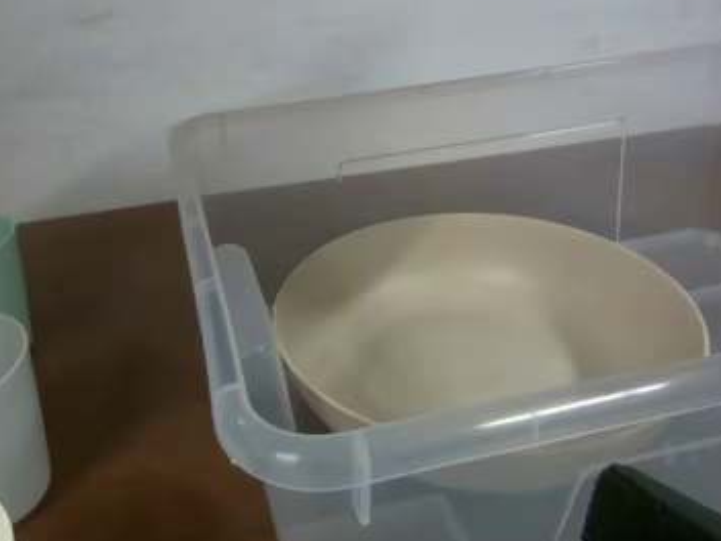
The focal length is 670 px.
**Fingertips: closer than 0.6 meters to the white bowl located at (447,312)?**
yes

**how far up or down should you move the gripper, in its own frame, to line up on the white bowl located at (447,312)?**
down 0.125 meters

